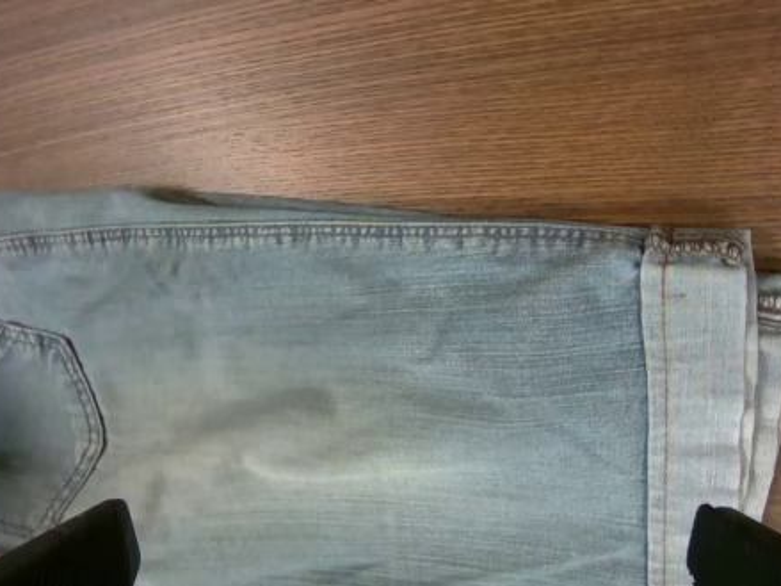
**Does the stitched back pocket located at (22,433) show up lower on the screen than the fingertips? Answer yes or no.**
no

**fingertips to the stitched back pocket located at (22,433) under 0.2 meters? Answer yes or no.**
no

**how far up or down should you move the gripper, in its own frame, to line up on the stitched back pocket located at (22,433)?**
down by 0.135 meters

